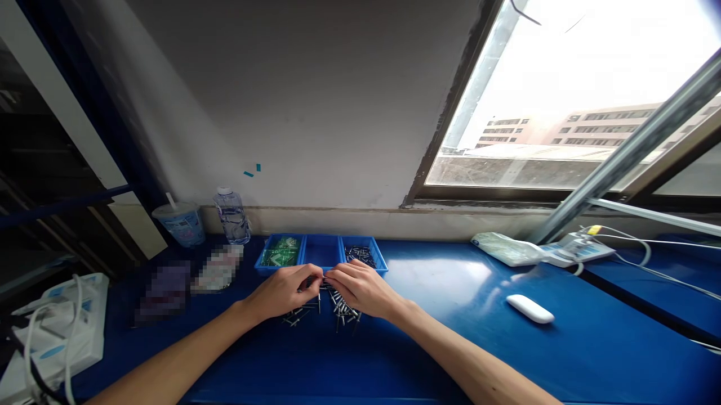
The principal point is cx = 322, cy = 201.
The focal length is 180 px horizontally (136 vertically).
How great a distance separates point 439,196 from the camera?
1.957ft

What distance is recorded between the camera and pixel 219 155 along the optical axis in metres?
0.444

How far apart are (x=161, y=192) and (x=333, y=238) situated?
1.647 feet

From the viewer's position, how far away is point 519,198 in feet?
2.054

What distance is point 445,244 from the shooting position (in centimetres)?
57.1

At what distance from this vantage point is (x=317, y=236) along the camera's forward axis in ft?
1.690

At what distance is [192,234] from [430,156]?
67.9cm

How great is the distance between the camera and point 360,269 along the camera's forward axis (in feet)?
1.041

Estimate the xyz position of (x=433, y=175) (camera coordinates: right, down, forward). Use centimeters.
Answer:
(33.1, -10.2, 52.7)

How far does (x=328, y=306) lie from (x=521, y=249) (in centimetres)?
54.1

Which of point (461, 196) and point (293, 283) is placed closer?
point (293, 283)

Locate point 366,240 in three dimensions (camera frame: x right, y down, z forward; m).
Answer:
(0.128, 0.147, 0.510)

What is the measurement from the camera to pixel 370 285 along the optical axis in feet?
0.944

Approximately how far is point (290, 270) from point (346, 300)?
0.116 meters

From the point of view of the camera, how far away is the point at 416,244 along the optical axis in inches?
22.54

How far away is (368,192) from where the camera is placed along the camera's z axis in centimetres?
50.2

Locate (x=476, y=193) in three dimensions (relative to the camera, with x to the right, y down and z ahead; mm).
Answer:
(519, -37, 595)

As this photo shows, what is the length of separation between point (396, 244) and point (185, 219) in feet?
1.983

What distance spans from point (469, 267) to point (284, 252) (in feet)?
1.572
